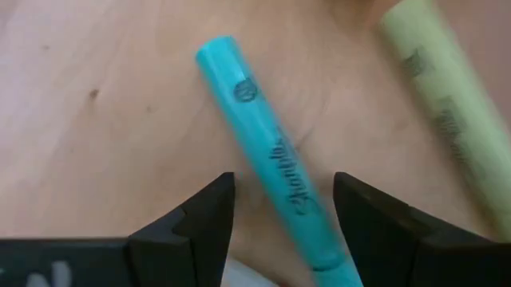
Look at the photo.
Q: how far are the fingertips from the teal marker? [m] No need to be exact. Reply in plain English.
=> My estimate: 0.02 metres.
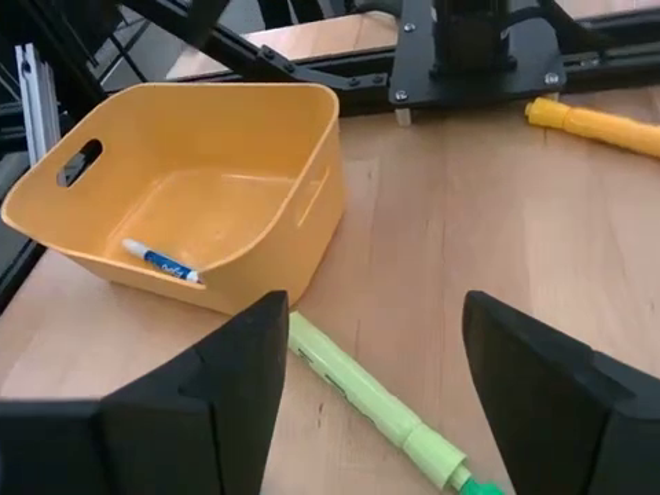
Q: how far are the fingertips from the green marker? [m] No need to be exact. Reply in plain English.
=> My estimate: 0.12 metres.
